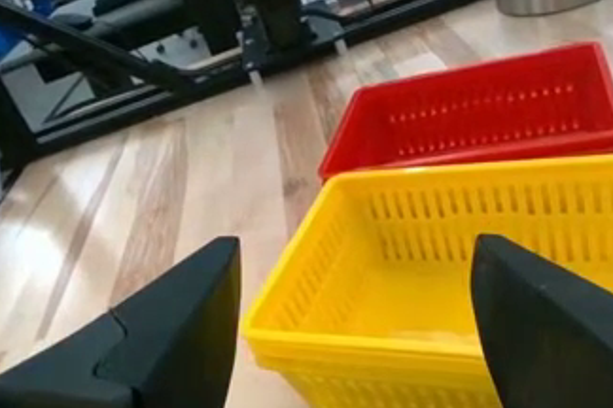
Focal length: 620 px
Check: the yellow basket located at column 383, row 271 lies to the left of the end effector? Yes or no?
No.
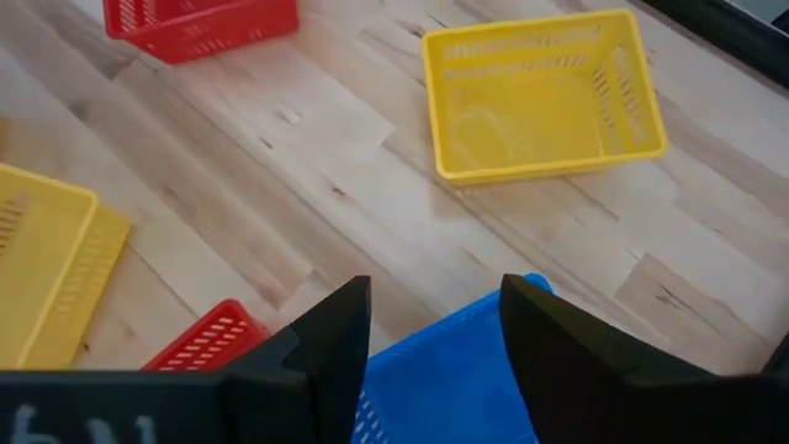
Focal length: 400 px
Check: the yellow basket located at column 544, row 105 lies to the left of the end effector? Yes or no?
No.
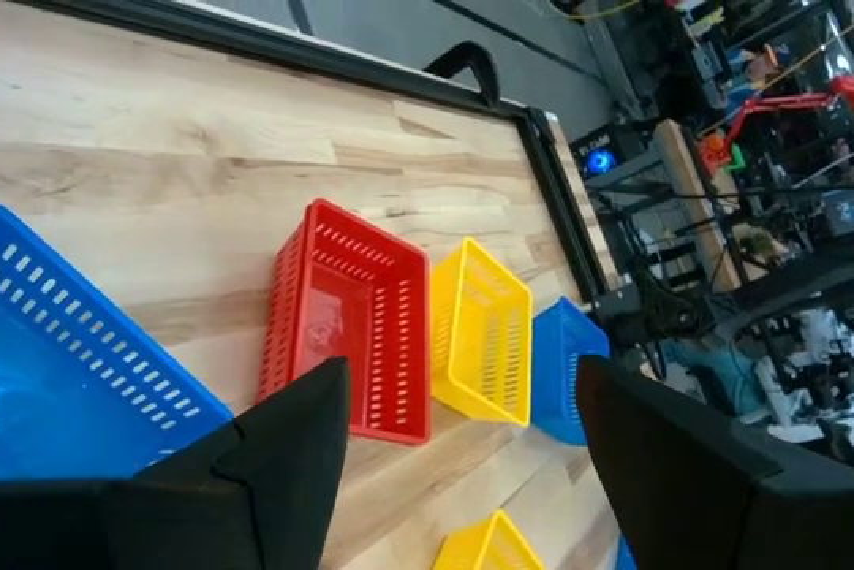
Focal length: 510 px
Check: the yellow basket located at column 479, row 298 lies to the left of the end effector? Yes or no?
No.
